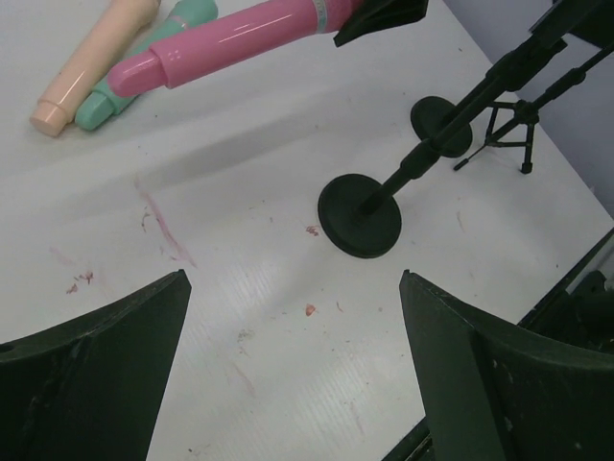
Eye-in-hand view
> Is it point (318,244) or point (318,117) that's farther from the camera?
Point (318,117)
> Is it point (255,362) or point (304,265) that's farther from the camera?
Point (304,265)
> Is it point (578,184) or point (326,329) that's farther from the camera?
Point (578,184)
